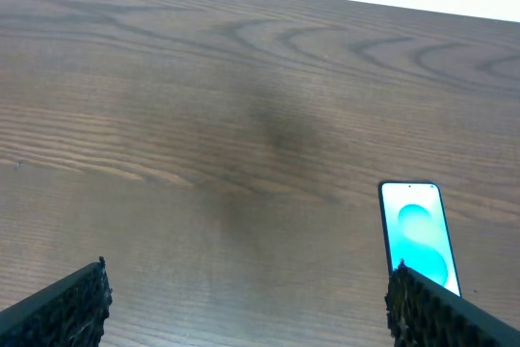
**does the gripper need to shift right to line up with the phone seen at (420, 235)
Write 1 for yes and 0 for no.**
1

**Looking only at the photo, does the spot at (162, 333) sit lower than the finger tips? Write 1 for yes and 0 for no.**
1.

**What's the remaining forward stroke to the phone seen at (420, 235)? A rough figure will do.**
Around 23 cm to go.

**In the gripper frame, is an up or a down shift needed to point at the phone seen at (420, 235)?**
Shift down.

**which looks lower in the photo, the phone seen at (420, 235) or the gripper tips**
In the photo, the gripper tips appear lower than the phone seen at (420, 235).

